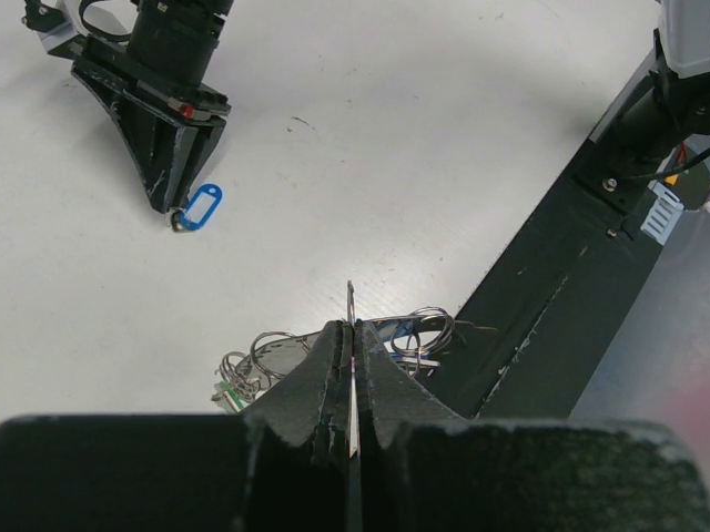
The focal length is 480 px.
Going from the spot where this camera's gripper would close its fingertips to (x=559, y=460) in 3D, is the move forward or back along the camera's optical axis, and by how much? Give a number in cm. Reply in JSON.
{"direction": "back", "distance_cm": 11.8}

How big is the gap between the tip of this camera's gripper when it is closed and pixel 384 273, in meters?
0.284

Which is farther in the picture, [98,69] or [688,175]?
[688,175]

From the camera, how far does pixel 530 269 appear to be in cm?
45.9

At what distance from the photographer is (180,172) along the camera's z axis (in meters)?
0.385

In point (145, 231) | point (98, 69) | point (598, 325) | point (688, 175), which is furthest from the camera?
point (688, 175)

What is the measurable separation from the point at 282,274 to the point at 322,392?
334 millimetres

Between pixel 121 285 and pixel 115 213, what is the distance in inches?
2.59

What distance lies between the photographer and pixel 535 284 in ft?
1.489

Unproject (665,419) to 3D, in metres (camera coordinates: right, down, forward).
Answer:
(0.279, 0.138, 0.425)

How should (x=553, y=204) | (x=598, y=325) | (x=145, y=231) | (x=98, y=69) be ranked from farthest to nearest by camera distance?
(x=553, y=204)
(x=598, y=325)
(x=145, y=231)
(x=98, y=69)

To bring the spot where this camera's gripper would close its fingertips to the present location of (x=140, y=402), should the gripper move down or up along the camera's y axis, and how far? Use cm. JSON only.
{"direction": "down", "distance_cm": 8.3}

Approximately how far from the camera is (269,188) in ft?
1.451

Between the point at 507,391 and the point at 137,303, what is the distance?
317 millimetres

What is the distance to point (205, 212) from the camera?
0.424m

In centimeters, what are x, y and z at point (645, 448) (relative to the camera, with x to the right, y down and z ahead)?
(1.9, 1.2, 3.2)

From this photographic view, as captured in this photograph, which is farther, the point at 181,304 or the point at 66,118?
the point at 66,118

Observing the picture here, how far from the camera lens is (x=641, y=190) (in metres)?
0.512

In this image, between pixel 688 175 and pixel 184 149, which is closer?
pixel 184 149

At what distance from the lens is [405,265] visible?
1.434 ft

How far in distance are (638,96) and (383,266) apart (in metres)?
0.341

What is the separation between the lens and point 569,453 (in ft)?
0.103

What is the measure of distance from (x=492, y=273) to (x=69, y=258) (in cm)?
36.6

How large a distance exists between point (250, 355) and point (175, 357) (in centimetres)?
5.8

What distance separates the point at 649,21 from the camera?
619 millimetres

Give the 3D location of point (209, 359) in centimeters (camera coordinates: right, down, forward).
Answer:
(-11.5, 7.4, 38.1)

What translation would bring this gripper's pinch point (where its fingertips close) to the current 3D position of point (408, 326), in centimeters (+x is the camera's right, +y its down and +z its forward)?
(4.6, 3.2, 26.5)
